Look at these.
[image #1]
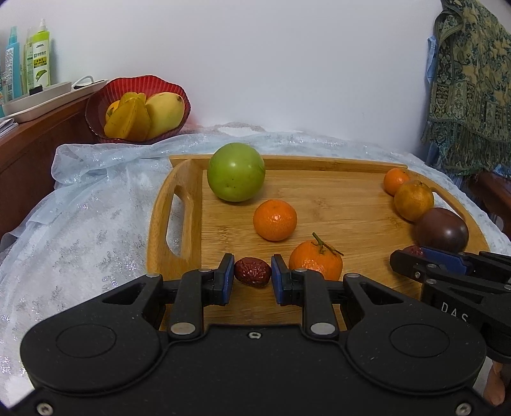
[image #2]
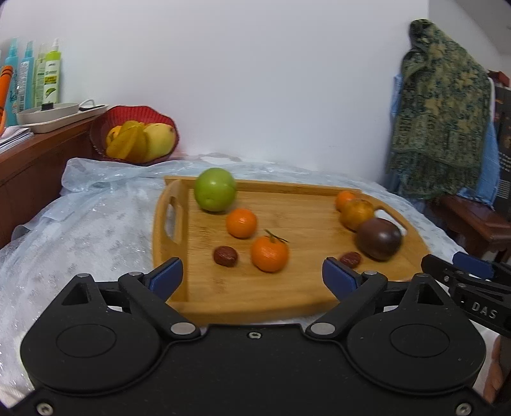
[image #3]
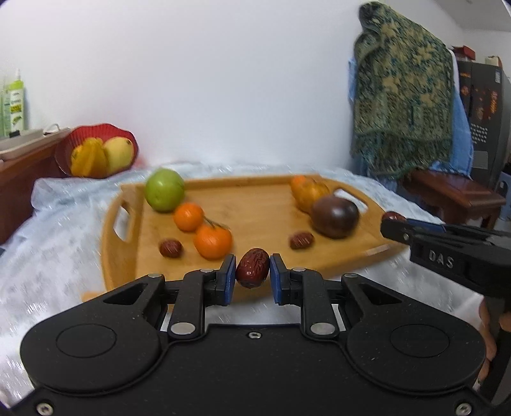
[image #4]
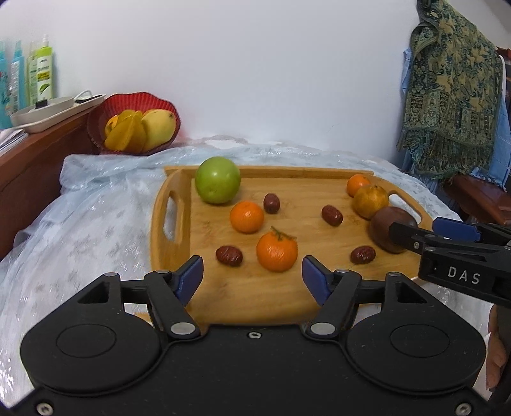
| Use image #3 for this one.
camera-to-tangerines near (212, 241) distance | 0.231 meters |
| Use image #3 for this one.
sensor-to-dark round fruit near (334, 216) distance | 0.277 meters |
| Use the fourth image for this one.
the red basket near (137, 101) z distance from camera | 0.514 meters |
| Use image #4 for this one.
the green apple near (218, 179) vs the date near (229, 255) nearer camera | the date |
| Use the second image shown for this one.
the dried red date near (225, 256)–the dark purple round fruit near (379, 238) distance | 0.189 meters |
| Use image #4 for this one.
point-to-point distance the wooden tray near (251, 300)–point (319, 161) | 0.412 meters |
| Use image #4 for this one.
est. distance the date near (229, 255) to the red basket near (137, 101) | 0.504 meters |
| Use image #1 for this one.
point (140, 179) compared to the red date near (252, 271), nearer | the red date near (252, 271) |
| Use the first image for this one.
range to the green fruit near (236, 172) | 0.218 meters |
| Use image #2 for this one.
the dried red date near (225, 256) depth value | 0.232 meters |
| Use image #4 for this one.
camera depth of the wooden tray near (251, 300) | 0.194 meters |
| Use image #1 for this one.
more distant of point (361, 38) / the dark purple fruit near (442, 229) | point (361, 38) |
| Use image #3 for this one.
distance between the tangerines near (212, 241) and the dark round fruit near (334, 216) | 0.147 meters |
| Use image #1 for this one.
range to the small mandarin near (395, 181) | 0.282 meters |
